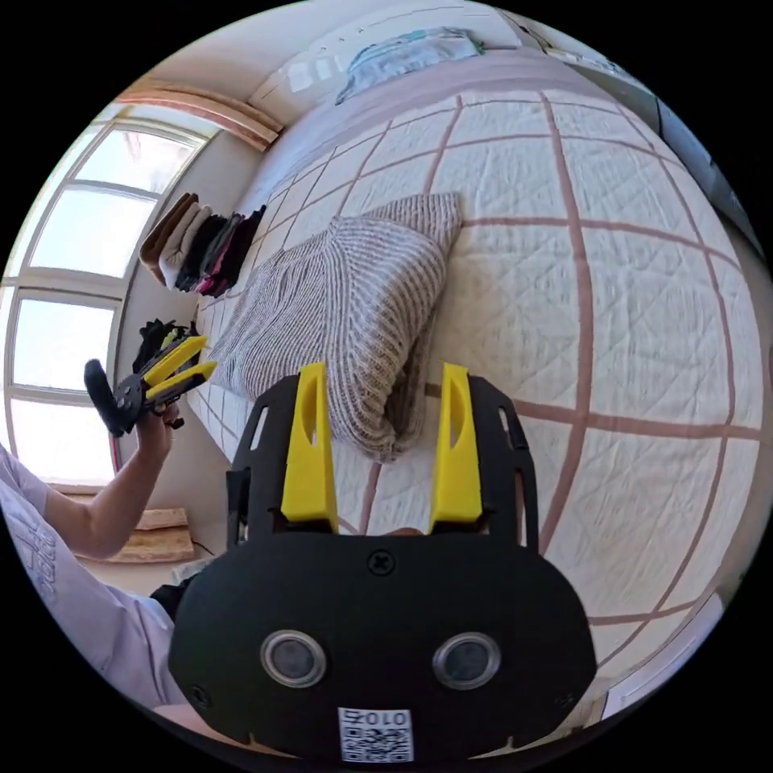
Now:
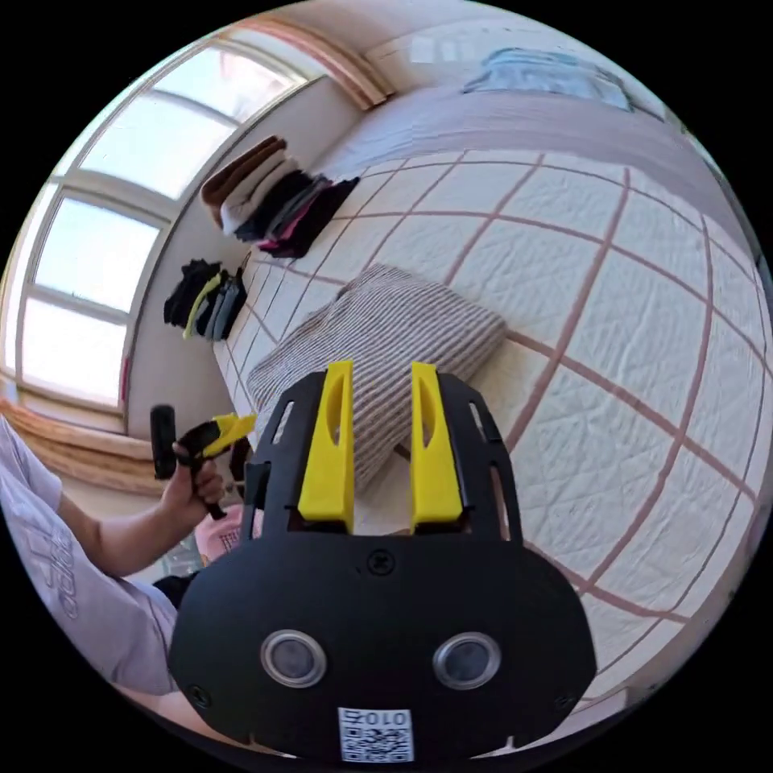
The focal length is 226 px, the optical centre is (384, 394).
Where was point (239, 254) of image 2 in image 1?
[189, 309]
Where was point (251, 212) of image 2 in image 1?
[183, 258]
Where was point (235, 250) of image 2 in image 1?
[184, 306]
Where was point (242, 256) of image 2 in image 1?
[192, 311]
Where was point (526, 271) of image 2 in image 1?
[378, 199]
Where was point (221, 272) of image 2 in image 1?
[176, 328]
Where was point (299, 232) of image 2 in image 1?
[226, 264]
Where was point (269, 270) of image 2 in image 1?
[214, 309]
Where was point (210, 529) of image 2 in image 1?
hidden
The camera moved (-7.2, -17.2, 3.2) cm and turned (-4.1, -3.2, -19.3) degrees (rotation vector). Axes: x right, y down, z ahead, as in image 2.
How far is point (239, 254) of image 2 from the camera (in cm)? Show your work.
Match in image 1: (189, 309)
Lens distortion: too large to triangulate
Depth by eye ≈ 119.3 cm
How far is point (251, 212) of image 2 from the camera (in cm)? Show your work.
Match in image 1: (183, 258)
Lens distortion: too large to triangulate
Depth by eye ≈ 49.1 cm
